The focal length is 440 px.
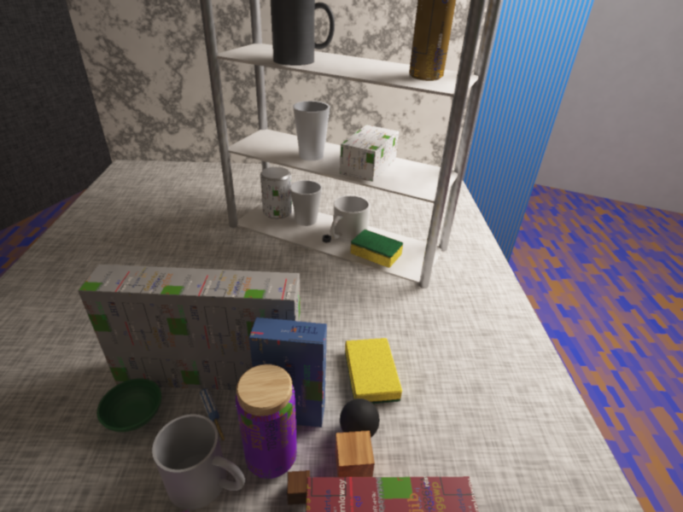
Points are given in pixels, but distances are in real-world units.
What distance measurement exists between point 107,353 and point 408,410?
452 mm

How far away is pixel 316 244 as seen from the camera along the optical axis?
1007 mm

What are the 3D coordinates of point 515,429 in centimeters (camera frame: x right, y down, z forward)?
(25.6, 25.6, 64.5)

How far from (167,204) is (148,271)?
23.15 inches

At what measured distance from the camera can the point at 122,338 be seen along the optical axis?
619mm

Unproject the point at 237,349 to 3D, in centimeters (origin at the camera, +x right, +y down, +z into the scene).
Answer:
(-14.8, 13.4, 62.6)

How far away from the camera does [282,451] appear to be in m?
0.54

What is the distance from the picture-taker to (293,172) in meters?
1.32

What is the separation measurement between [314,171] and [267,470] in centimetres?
55.2

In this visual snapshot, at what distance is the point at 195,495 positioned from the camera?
1.710 feet

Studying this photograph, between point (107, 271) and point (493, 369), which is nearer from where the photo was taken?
point (107, 271)

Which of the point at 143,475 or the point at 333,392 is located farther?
the point at 333,392

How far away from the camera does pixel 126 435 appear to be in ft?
2.02

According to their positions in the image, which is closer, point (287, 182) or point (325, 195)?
point (287, 182)

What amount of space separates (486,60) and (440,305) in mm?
455

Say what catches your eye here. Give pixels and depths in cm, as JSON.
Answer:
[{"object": "sponge", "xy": [372, 370], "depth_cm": 69.1}, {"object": "box", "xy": [183, 321], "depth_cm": 59.6}, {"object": "cup", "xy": [311, 128], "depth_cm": 87.3}]

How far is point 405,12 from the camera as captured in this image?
1.13 metres

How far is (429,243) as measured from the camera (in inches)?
33.05
